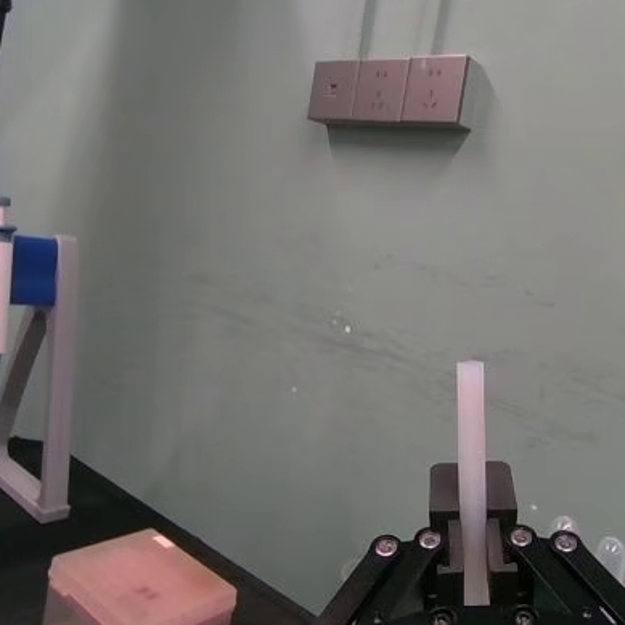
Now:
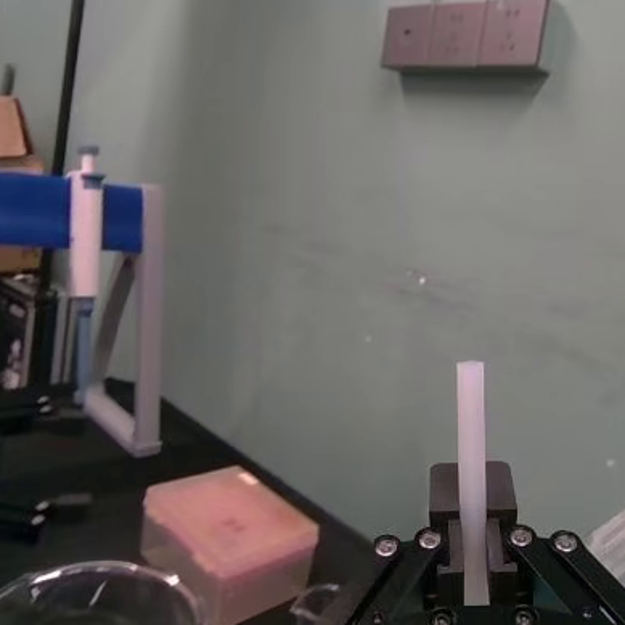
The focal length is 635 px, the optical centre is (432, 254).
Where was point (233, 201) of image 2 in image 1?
[155, 250]
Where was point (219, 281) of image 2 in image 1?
[138, 333]
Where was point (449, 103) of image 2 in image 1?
[374, 156]
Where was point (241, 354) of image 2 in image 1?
[160, 408]
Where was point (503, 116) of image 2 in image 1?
[427, 170]
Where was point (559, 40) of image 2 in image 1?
[479, 99]
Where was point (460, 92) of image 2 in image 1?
[385, 145]
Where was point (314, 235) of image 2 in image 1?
[238, 284]
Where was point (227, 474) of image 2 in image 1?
[140, 538]
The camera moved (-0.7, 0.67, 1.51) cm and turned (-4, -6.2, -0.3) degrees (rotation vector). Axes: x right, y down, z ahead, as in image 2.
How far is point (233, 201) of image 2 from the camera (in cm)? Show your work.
Same point in image 1: (155, 250)
Lens distortion: small
Without the rotation = (155, 250) rotated by (4, 6.2, 0.3) degrees = (233, 205)
Shift in y = 205 − 201 = 4 px, too small to triangulate
Depth by eye ≈ 120.0 cm
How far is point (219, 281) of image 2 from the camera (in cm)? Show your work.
Same point in image 1: (138, 333)
Lens distortion: small
Without the rotation = (138, 333) rotated by (4, 6.2, 0.3) degrees = (219, 285)
Shift in y = 285 − 281 = 4 px, too small to triangulate
Depth by eye ≈ 122.0 cm
